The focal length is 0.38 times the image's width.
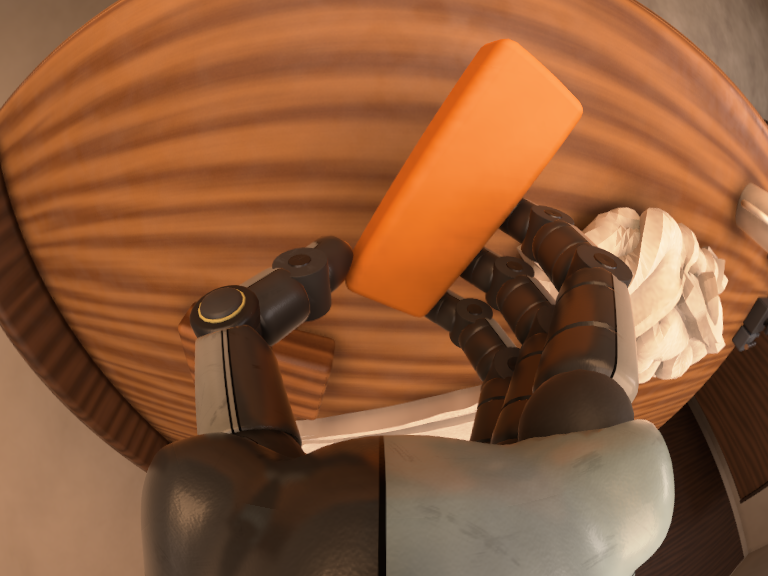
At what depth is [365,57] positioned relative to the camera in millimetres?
164

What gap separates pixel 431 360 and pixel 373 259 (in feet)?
0.822

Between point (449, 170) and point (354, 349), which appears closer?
point (449, 170)

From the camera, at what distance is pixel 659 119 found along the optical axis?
16.1 cm

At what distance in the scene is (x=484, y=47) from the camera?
89mm

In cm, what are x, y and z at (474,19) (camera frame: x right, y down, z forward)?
(6.5, -19.3, 14.1)

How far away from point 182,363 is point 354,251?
404mm

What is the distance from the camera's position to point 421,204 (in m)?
0.118

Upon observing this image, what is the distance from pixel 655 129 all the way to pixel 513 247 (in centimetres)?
20.5

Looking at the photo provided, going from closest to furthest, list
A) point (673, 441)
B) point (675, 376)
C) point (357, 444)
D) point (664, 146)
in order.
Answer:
point (357, 444), point (664, 146), point (675, 376), point (673, 441)

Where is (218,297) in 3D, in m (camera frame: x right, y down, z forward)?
(-0.061, 0.004, 0.097)

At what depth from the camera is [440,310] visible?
16.1 cm

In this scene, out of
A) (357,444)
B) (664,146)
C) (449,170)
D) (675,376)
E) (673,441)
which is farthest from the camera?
(673,441)

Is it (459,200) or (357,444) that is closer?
(357,444)

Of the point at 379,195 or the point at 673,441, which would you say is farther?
the point at 673,441

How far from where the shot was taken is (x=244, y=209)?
236 millimetres

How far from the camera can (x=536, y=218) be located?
0.112 meters

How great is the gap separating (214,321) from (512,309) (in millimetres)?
119

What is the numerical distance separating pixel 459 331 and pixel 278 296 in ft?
0.313

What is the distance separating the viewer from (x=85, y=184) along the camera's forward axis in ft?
0.654

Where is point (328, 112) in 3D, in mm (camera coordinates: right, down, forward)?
(-41, -131, 189)

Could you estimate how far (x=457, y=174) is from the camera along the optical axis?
11.0 cm

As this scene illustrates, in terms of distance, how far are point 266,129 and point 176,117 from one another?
9.1 cm
